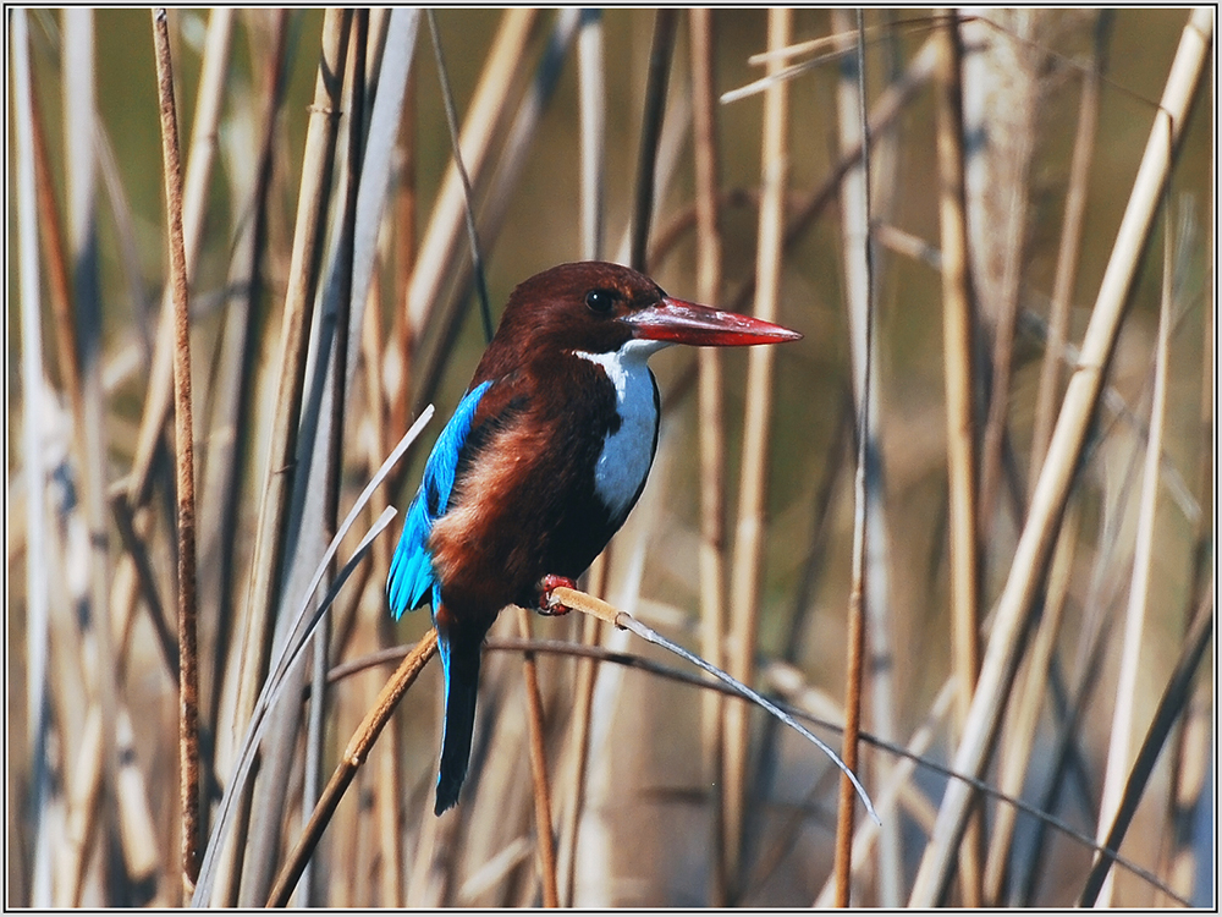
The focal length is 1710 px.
Query: need distance the point at (61, 477) to the dry reed stem at (956, 401)
I need it in inches.
Result: It comes to 15.5 inches.
Query: What's the distance from my viewpoint to the dry reed stem at (956, 401) (inches)?
Result: Close to 27.7 inches.
Query: Please determine how far apart the brown stem at (351, 764) and the point at (65, 720) are. I need it in inches.
Result: That's roughly 9.9 inches.
Query: Could you estimate how much farther the point at (65, 720) is from the camera than the brown stem at (351, 764) (inches)?
Result: By about 7.7 inches.
Query: How far off is the bird at (543, 462) from whoever took this picture (inches)?
Result: 23.2 inches from the camera.
Query: Please tell me whether the point at (61, 477) or the point at (587, 522) is farther from the camera.
Result: I'd go with the point at (61, 477).
Query: How far away from the viewer does the point at (483, 478) sit (inches)?
Result: 23.4 inches, roughly.
